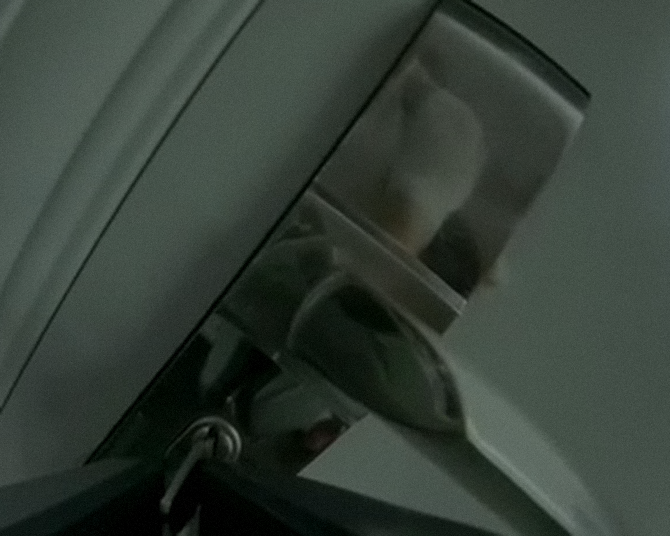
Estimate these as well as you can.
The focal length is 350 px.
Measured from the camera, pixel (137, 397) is 115 millimeters away.
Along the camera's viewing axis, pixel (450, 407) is 124 millimeters out.
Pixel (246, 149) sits 117 millimeters from the camera.
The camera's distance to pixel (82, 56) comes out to 104 millimeters.
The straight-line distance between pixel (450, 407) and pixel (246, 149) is 113 millimeters.
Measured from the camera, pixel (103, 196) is 112 millimeters away.
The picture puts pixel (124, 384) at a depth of 114 millimeters.
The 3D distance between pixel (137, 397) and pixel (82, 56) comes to 143 millimeters.
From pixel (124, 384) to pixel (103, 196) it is 76 millimeters.
